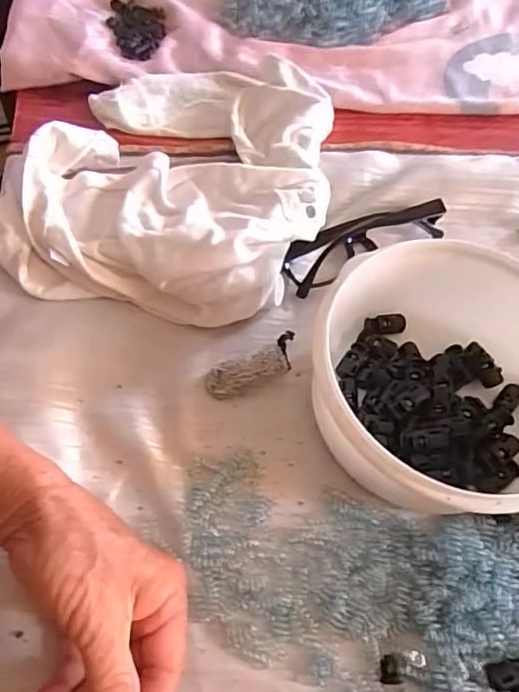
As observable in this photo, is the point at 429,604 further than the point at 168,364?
No

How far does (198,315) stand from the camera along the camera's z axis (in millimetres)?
375

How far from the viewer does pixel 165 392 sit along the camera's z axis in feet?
1.193

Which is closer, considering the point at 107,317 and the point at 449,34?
the point at 107,317

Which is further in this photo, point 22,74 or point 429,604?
point 22,74

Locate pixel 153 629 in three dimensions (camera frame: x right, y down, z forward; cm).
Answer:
(-5.1, 13.5, 26.3)

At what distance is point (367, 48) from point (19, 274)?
0.401 metres

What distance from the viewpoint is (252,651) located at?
0.979 ft

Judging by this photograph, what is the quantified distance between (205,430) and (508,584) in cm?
19.0

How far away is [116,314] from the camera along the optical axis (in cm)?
39.4

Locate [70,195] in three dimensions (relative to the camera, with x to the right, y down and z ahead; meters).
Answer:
(-0.143, -0.113, 0.416)

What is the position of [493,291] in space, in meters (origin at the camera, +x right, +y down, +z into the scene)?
(0.150, -0.035, 0.375)

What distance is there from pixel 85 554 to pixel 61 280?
21.2 centimetres

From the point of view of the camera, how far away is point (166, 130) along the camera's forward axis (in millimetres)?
485

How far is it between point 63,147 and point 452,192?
30.6 cm

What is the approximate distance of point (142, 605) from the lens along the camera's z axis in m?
0.261

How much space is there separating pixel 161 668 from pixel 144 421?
142 mm

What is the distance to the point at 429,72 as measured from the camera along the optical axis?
560mm

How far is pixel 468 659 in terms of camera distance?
29.7cm

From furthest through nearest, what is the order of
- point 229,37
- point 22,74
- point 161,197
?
point 229,37 → point 22,74 → point 161,197

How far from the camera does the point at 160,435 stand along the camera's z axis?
1.147 feet

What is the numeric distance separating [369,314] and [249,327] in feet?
0.276

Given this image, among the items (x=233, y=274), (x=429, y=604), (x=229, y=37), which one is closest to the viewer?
(x=429, y=604)
